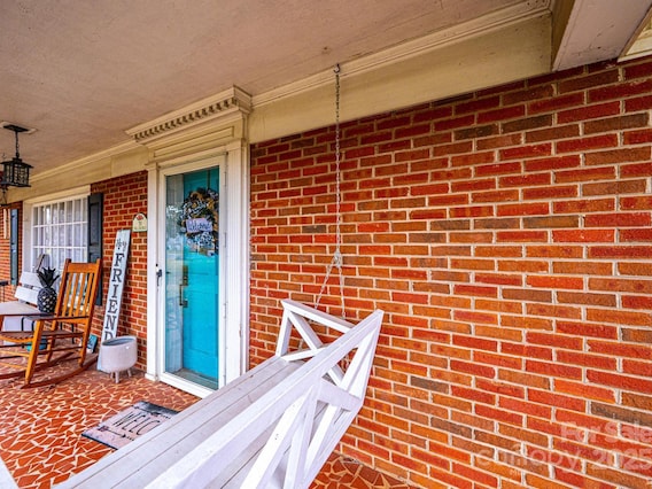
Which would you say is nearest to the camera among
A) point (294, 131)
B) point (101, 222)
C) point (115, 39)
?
point (115, 39)

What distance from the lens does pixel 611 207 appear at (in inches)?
57.3

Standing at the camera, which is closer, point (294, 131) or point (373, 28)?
point (373, 28)

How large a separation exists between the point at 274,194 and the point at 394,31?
1295 millimetres

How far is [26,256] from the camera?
509 cm

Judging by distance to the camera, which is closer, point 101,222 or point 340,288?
point 340,288

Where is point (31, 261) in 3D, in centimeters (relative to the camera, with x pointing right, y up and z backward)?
(-508, -28, -509)

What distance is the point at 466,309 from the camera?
1.74m

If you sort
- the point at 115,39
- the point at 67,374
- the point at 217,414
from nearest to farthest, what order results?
the point at 217,414 → the point at 115,39 → the point at 67,374

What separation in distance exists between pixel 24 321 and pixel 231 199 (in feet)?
12.7

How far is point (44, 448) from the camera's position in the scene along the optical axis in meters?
2.06

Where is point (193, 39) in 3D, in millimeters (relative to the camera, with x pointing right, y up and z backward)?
(-760, 1171, -1730)

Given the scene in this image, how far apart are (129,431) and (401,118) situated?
2928 millimetres

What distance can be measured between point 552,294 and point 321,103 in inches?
70.1

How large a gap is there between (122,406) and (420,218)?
2.89 meters

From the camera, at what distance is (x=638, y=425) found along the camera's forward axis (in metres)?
1.41

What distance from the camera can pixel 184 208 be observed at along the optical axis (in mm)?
3009

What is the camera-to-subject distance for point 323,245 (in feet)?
7.17

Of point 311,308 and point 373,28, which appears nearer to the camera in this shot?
point 373,28

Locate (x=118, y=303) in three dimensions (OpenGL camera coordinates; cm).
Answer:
(-236, -67, -340)

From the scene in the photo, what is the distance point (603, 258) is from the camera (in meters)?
1.47

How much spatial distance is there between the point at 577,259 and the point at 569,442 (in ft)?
2.84

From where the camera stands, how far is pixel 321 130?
2.20 m
